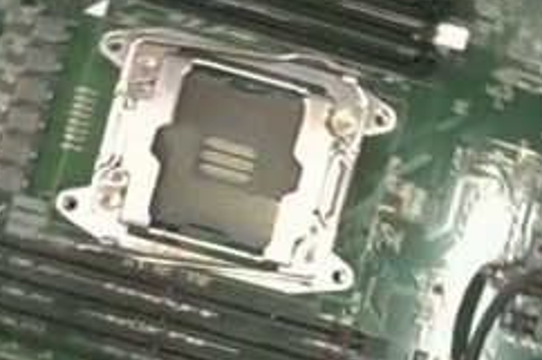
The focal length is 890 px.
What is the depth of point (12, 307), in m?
0.295
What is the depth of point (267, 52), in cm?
29.8
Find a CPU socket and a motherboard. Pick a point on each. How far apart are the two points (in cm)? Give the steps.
CPU socket: at (222, 177), depth ~ 30.0 cm
Motherboard: at (153, 155), depth ~ 29.8 cm
Gap in the image plane ~ 2.5 cm
Depth gap = 30.0 - 29.8 = 0.2 cm
Total distance = sqrt(gap in the image plane**2 + depth gap**2) = sqrt(2.5**2 + 0.2**2) = 2.5 cm
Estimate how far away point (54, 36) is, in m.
0.295
